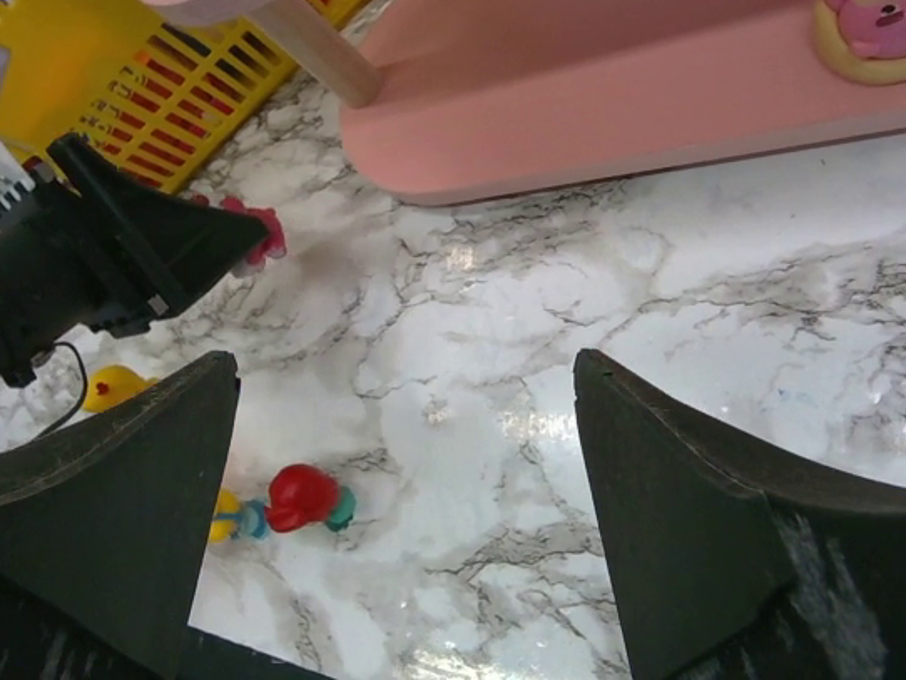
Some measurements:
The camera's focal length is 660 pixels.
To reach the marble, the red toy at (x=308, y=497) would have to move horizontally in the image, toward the right.
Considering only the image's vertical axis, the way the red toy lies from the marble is down.
